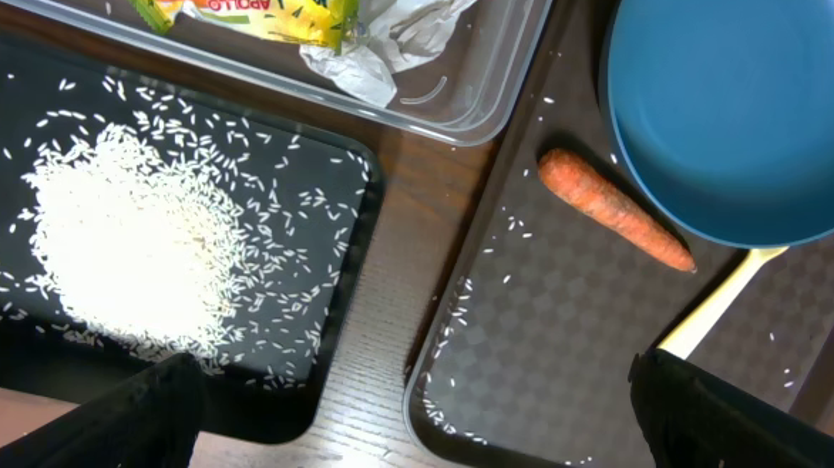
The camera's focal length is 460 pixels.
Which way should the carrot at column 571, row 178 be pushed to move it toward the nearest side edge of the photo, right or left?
right
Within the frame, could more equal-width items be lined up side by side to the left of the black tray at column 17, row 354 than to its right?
no
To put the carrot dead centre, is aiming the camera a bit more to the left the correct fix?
no
